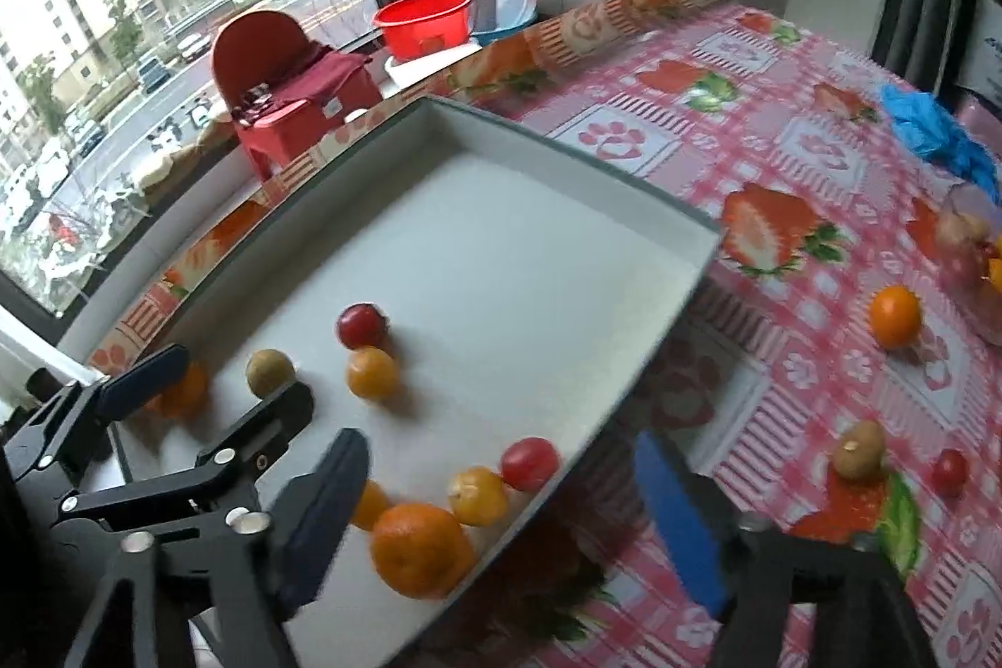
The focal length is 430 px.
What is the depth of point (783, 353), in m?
0.178
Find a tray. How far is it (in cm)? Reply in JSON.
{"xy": [529, 275], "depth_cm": 21.5}
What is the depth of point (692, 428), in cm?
16.9
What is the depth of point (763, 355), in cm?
17.9
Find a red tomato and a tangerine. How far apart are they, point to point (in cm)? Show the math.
Red tomato: pixel (529, 463), depth ≈ 15.2 cm
Tangerine: pixel (419, 549), depth ≈ 12.8 cm
Offset across the image ≈ 4.4 cm
Depth offset = 15.2 - 12.8 = 2.4 cm
Distance = √(offset across the image² + depth offset²) = √(4.4² + 2.4²) = 5.0 cm
